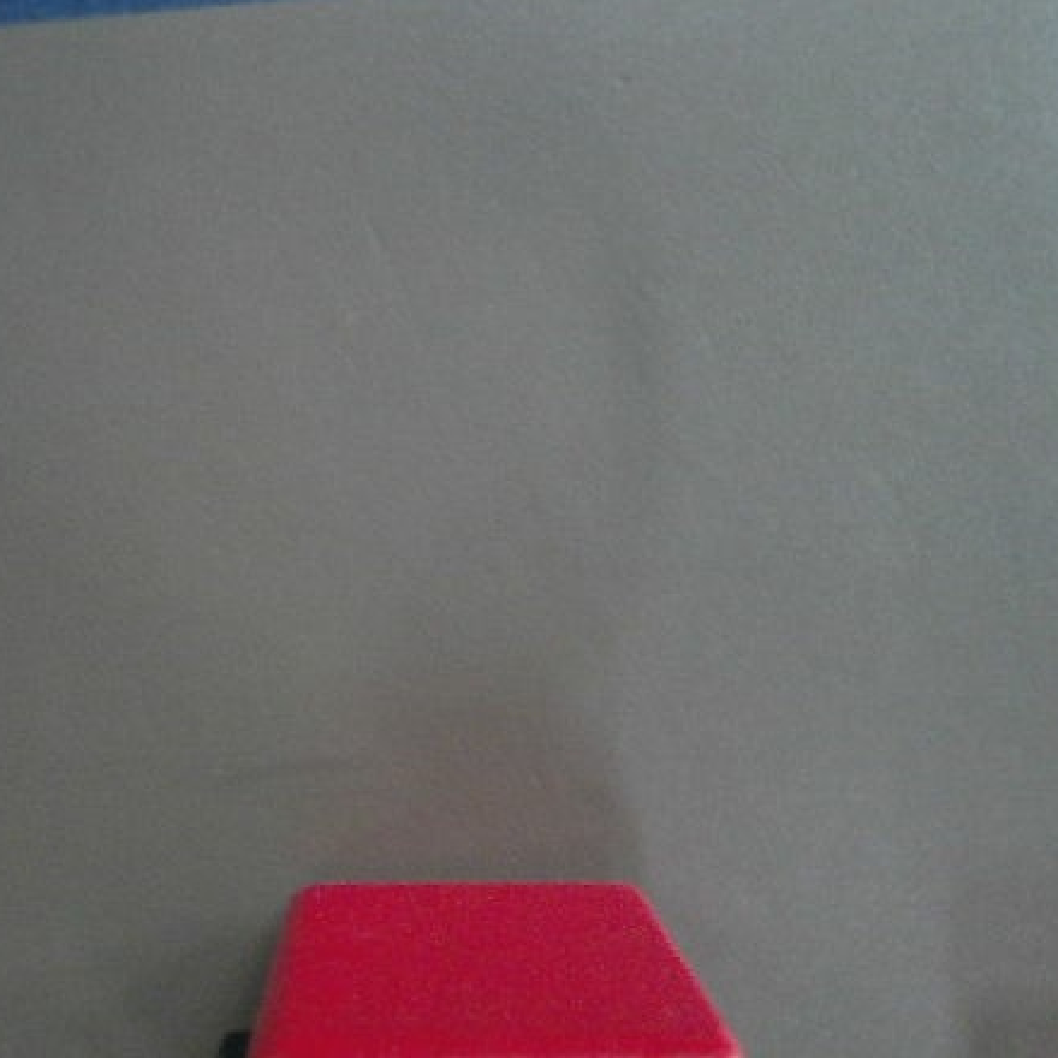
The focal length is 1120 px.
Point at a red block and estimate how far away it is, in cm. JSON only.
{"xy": [388, 972], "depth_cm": 13.0}
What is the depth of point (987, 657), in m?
0.164
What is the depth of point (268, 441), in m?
0.161
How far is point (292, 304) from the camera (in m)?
0.161
